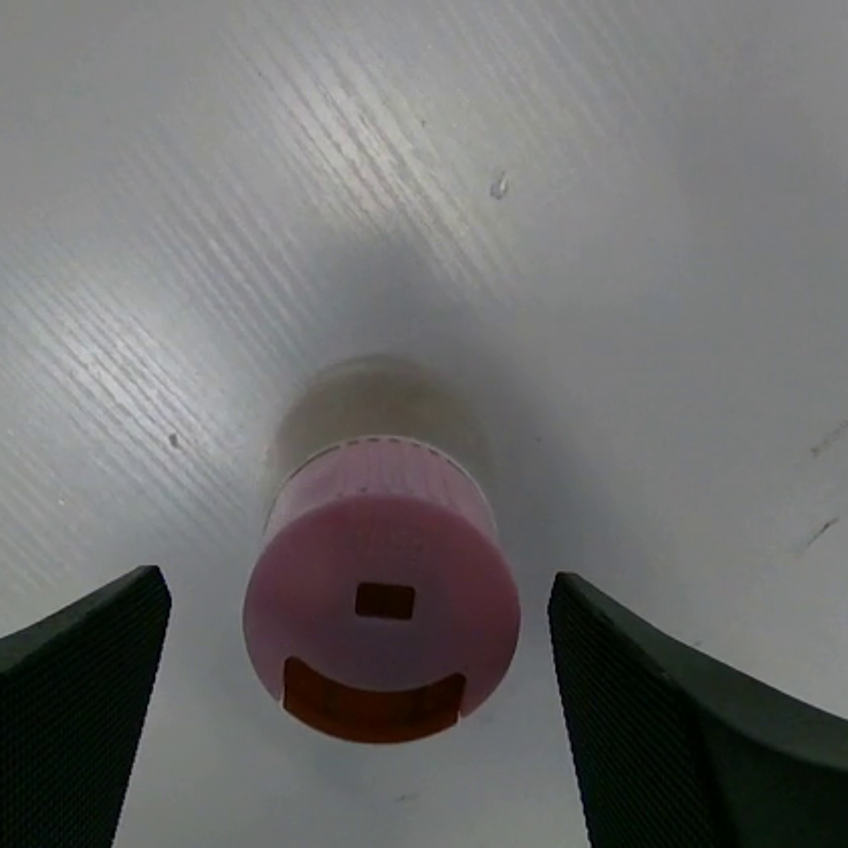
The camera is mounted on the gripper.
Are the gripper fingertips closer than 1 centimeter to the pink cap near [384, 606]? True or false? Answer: false
